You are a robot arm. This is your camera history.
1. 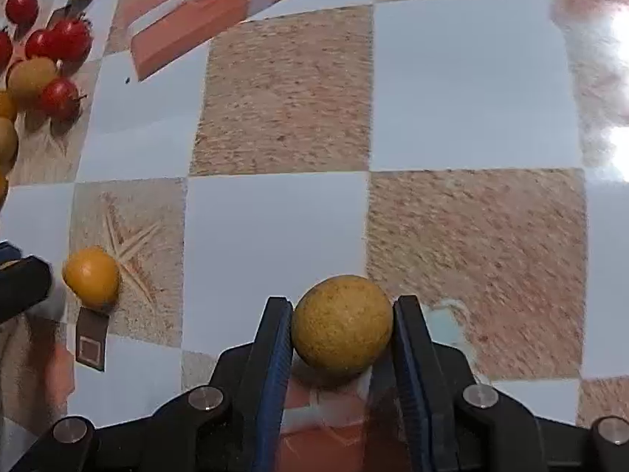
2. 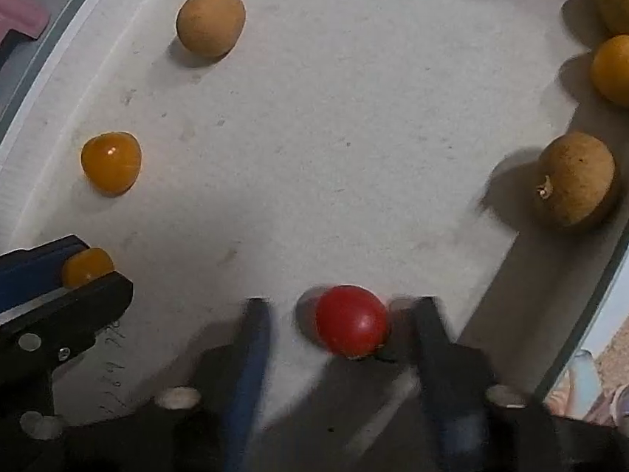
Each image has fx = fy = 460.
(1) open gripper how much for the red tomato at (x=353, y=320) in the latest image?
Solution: The red tomato at (x=353, y=320) in the latest image measures 21 millimeters across.
